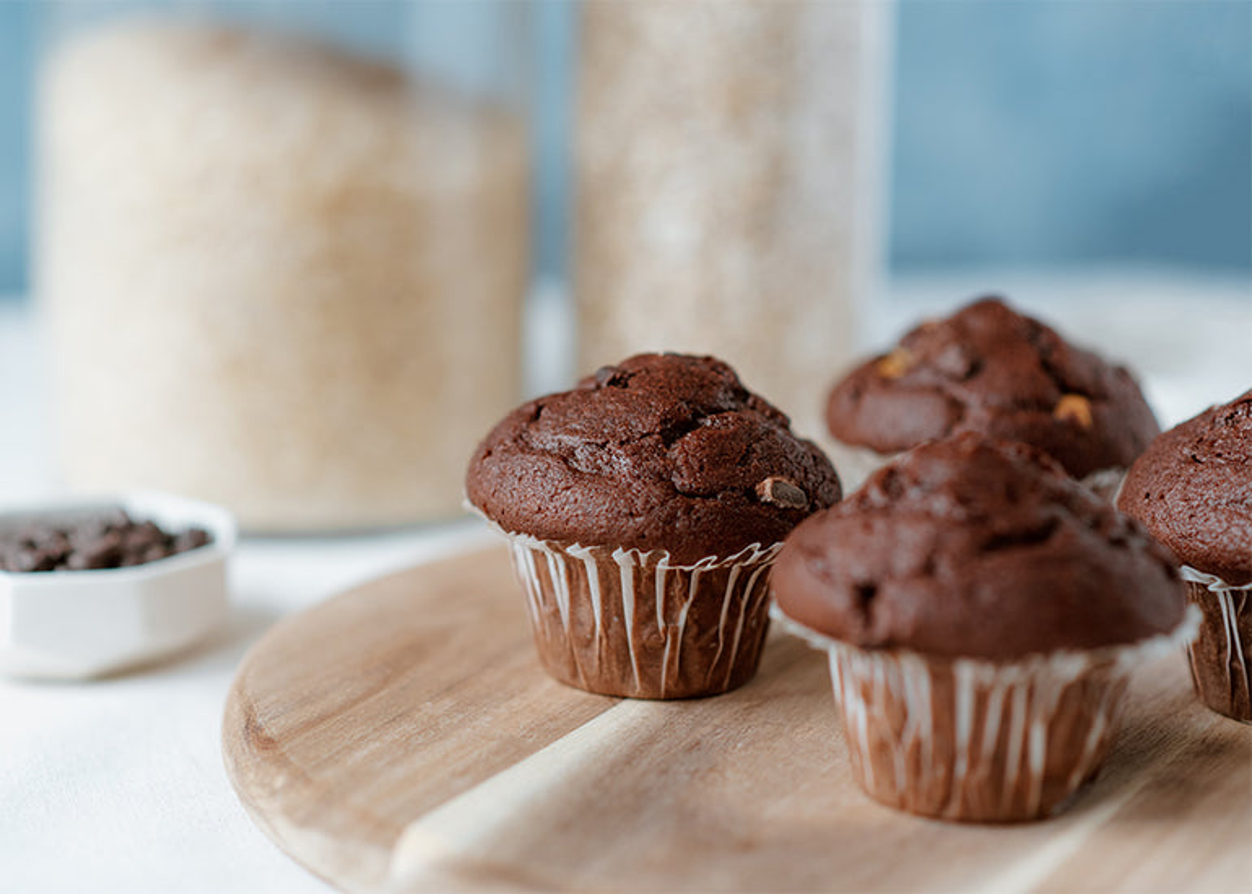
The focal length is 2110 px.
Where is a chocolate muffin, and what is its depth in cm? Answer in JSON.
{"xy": [978, 624], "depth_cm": 35.5}
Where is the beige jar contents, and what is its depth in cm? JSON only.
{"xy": [275, 272], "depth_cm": 55.3}
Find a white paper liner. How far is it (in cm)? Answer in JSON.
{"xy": [982, 724], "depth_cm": 37.0}
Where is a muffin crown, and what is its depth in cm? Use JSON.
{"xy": [978, 559], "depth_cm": 36.0}
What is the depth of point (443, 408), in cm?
58.5
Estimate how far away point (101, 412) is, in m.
0.57
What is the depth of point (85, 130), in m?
0.56
